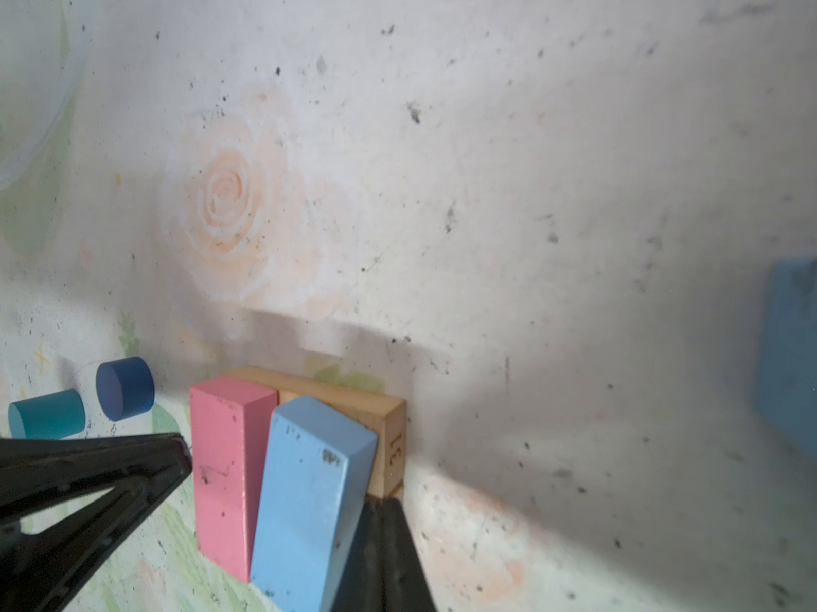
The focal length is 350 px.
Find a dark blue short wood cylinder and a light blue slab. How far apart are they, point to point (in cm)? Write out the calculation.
Dark blue short wood cylinder: at (125, 382), depth ≈ 17.8 cm
Light blue slab: at (320, 448), depth ≈ 9.2 cm
Gap in the image plane ≈ 11.5 cm
Depth gap = 17.8 − 9.2 = 8.6 cm
Straight-line distance = √(gap in the image plane² + depth gap²) = √(11.5² + 8.6²) = 14.4 cm
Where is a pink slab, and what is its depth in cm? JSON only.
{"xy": [234, 405], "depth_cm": 10.8}
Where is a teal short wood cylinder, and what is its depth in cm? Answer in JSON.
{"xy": [49, 418], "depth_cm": 22.3}
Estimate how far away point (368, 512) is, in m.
0.086
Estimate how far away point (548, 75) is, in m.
0.082
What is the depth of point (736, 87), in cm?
6.7
